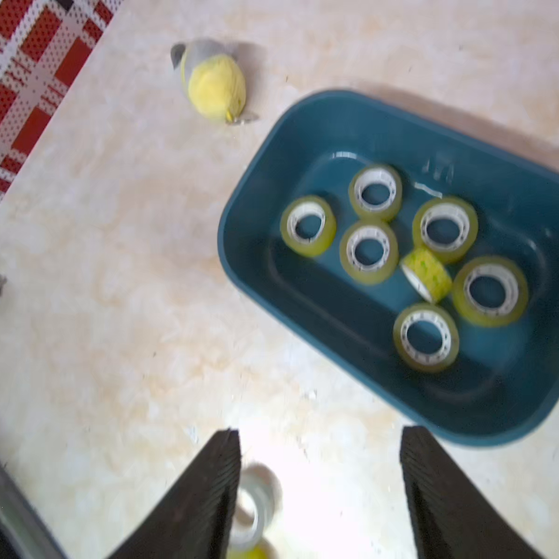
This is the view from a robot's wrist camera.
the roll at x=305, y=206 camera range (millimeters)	286
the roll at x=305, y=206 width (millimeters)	51
